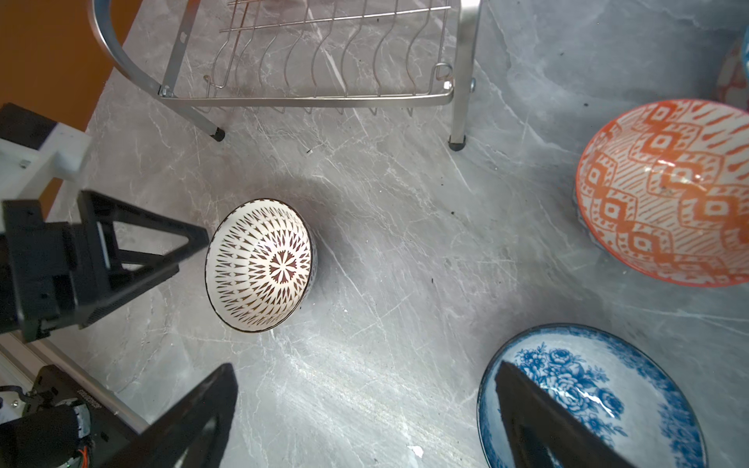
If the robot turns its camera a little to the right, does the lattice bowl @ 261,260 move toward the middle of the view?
No.

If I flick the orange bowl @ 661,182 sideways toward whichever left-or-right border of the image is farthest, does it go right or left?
Left.

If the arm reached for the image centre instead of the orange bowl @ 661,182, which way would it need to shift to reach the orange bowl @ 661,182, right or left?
Right.

